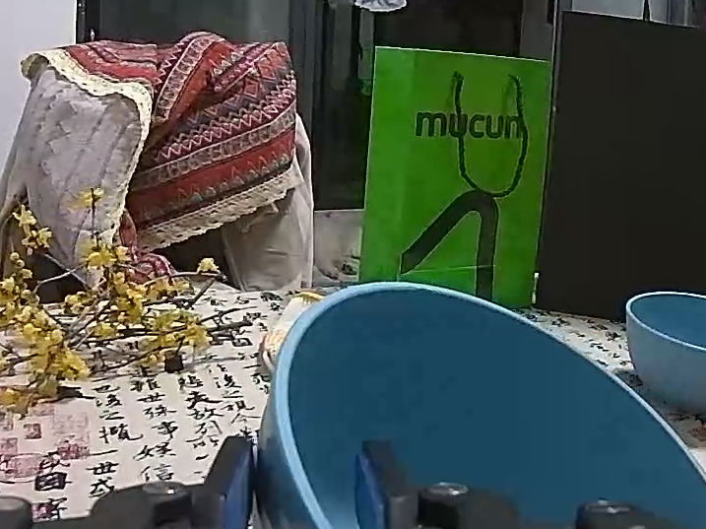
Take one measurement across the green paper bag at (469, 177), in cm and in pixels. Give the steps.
True size ≈ 18.9 cm
Edge pixels: (366, 169), (543, 184)
Size in pixels = √((543 − 366)² + (184 − 169)²) = 178 px
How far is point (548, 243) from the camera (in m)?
0.773
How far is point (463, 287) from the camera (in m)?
0.764
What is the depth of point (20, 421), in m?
0.513
